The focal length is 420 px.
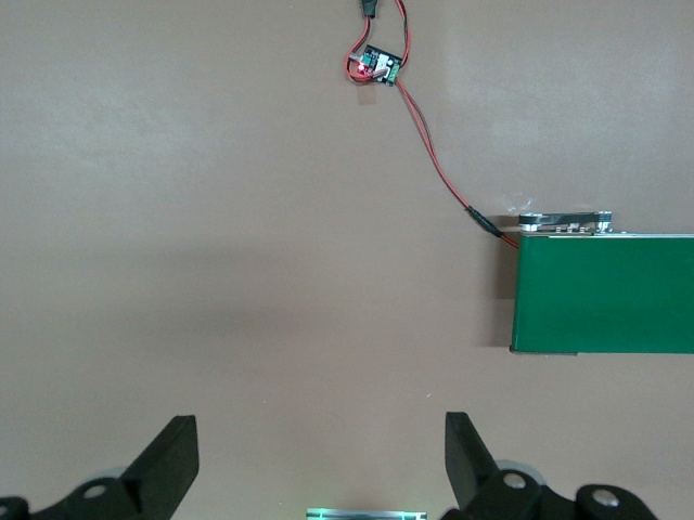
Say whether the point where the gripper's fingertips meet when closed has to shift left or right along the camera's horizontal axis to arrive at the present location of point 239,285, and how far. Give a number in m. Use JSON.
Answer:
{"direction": "left", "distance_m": 0.150}

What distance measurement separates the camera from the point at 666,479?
63.8 cm

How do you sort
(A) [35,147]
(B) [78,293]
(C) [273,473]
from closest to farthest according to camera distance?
(A) [35,147] → (B) [78,293] → (C) [273,473]

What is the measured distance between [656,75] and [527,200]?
21.3 centimetres

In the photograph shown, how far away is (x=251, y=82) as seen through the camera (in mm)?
546

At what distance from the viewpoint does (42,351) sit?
2.114 feet

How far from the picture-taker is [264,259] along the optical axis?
59.6 cm

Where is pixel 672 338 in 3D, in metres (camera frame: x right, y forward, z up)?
(0.400, 0.516, -0.092)

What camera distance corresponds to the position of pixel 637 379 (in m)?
0.61

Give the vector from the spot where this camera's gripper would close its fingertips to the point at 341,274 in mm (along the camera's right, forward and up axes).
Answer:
(-3, 431, 48)

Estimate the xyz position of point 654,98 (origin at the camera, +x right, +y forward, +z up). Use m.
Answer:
(0.384, 0.526, 0.211)

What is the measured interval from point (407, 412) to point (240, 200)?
1.302 feet

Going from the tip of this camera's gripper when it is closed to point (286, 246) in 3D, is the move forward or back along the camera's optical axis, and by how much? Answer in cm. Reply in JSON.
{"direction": "forward", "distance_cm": 42.6}

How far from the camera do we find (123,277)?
2.009 ft

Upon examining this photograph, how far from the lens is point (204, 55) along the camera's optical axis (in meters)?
0.54

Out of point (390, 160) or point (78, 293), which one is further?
point (78, 293)

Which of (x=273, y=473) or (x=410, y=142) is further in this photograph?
(x=273, y=473)

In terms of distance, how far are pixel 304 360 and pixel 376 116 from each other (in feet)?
1.18

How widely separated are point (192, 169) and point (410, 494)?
596mm

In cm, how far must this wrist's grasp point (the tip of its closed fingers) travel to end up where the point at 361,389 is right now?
48.5

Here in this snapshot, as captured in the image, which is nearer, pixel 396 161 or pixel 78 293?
pixel 396 161

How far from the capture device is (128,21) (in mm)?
537

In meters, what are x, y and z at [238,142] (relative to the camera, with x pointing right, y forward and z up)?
(-0.151, 0.563, 0.165)

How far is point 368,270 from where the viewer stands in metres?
0.59

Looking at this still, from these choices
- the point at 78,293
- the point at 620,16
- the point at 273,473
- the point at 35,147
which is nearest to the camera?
the point at 620,16

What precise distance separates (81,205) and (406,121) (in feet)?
1.53

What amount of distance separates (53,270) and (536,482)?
705mm
